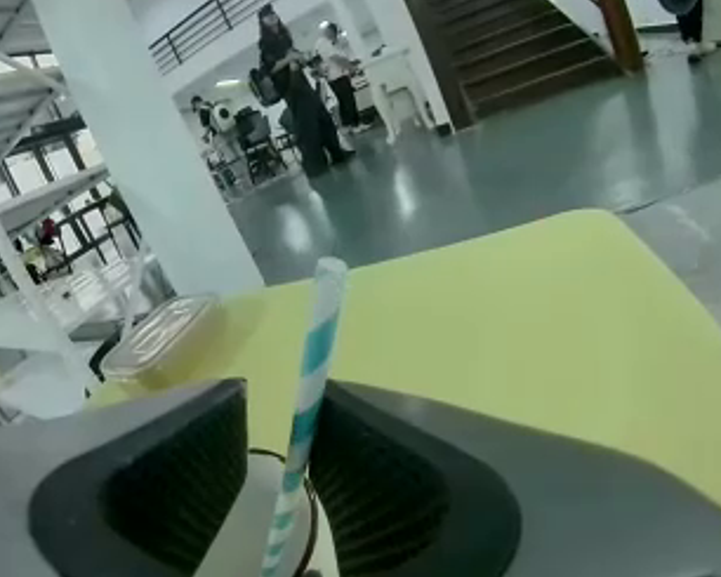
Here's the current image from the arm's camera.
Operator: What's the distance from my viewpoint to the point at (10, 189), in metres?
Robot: 4.230 metres.
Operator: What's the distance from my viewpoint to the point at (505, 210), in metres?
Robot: 1.353 metres.
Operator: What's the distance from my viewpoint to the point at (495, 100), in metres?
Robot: 2.477 metres.
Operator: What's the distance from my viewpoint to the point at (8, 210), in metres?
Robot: 0.718 metres.
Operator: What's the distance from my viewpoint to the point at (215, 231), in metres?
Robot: 1.211 metres.
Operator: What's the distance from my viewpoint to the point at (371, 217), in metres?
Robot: 1.822 metres.
